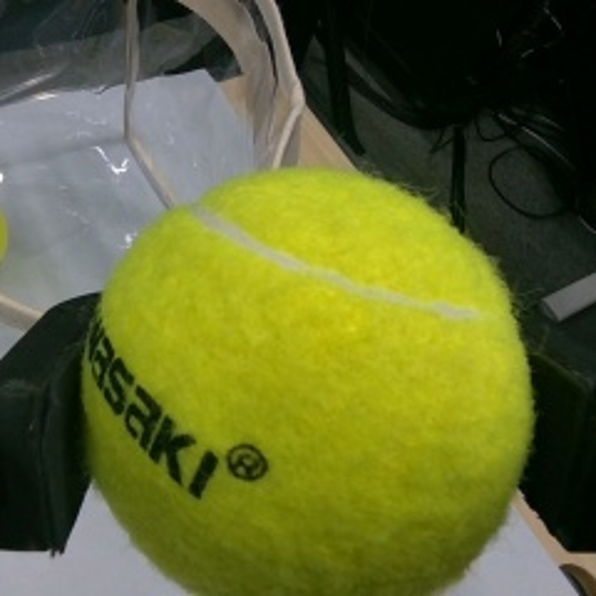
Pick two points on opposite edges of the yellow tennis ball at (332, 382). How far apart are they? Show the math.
True span ~ 5.9 cm
Edges: (83, 382), (530, 382)
Span in pixels = 530 - 83 = 447 px
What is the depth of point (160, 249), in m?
0.074
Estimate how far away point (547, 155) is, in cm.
164.7
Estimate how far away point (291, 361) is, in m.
0.060
